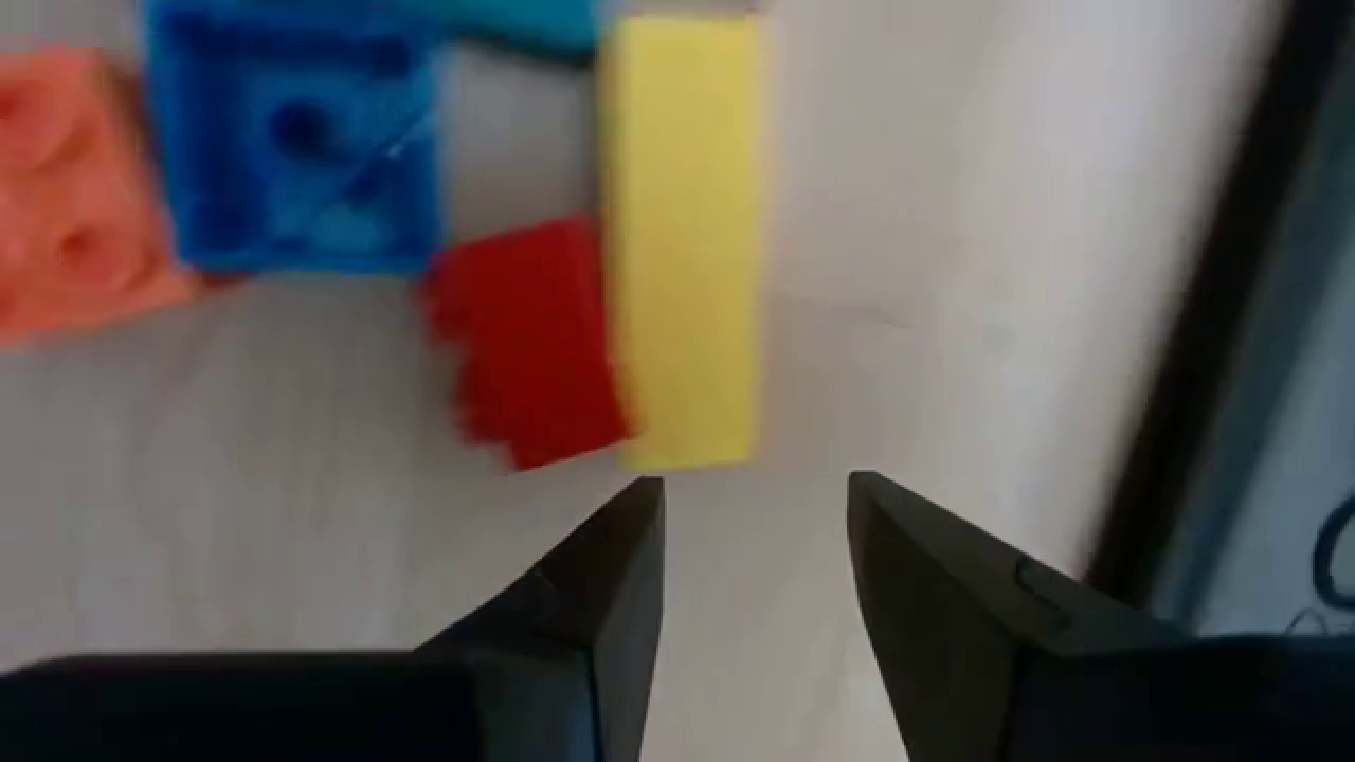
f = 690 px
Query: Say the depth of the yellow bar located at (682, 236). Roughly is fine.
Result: Estimated at 11 centimeters.
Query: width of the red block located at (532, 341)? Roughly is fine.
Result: Maybe 2 centimeters.
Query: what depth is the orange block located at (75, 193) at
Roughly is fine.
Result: It's roughly 8 centimeters from the lens.
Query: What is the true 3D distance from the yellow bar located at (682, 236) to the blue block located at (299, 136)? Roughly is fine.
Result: That's roughly 5 centimeters.
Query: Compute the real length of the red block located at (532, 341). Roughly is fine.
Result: Roughly 3 centimeters.
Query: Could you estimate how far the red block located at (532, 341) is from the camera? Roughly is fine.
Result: 9 centimeters or so.
